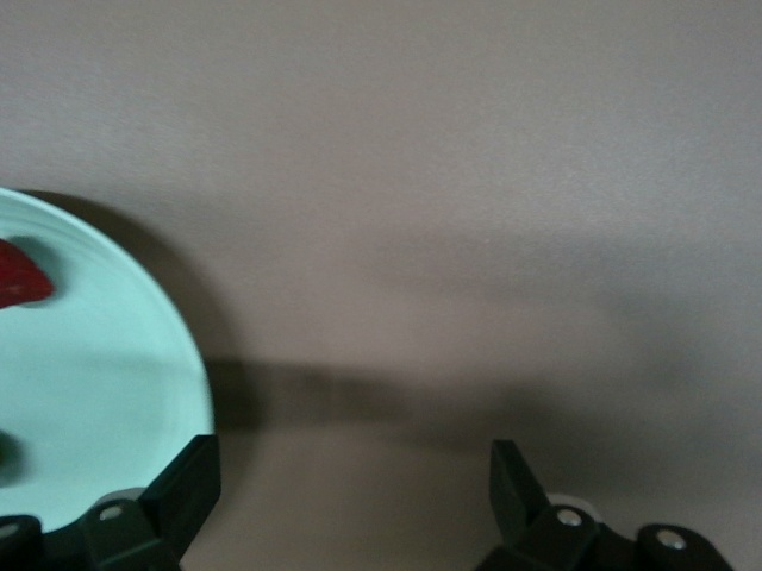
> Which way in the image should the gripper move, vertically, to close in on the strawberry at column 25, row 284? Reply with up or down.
up
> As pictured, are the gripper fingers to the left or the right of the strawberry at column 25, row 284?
right
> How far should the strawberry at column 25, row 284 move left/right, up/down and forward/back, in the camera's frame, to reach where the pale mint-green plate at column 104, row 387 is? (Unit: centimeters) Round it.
right: 2, then down: 5, then forward: 2
